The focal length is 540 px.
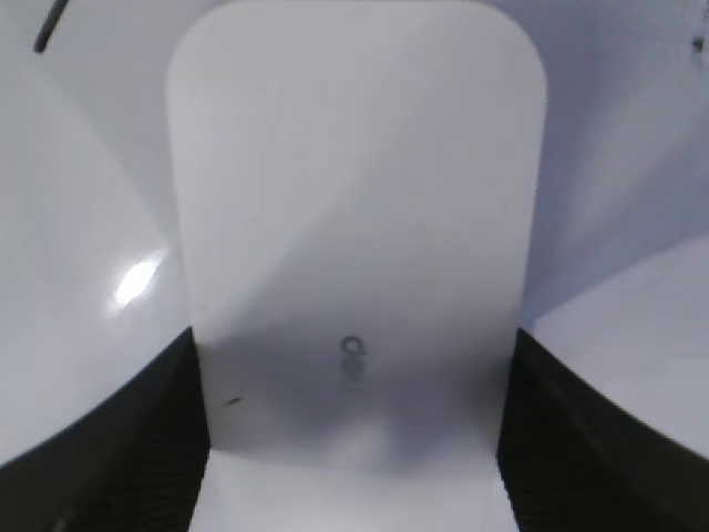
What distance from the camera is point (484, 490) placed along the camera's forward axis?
11.7cm

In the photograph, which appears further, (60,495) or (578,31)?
(578,31)

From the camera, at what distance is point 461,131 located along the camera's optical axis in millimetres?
88

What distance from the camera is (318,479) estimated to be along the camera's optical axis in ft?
0.376

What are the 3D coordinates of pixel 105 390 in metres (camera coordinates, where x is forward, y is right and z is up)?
(0.167, -0.077, -0.044)

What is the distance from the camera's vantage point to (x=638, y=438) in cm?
7.7

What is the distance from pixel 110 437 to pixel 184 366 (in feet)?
0.074

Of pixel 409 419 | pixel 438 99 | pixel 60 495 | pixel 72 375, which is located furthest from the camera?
pixel 72 375

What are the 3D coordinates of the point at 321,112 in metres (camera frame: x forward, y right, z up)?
(0.088, -0.006, 0.022)

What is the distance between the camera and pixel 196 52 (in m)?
0.085

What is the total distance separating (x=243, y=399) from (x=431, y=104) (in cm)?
6.7

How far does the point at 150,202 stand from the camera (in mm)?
138

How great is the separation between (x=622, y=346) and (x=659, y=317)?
0.013m

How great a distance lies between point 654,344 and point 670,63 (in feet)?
0.251

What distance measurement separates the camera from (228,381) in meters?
0.107

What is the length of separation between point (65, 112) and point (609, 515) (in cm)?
13.4

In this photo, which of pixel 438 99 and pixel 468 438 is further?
pixel 468 438

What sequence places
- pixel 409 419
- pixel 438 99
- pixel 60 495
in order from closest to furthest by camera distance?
1. pixel 60 495
2. pixel 438 99
3. pixel 409 419

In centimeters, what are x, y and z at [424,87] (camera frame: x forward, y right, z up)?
(8.6, 1.1, 2.5)

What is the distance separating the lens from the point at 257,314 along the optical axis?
0.101m

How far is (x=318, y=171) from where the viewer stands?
0.091m

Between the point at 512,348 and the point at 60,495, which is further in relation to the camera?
the point at 512,348

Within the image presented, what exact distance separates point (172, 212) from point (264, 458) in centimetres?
6.5
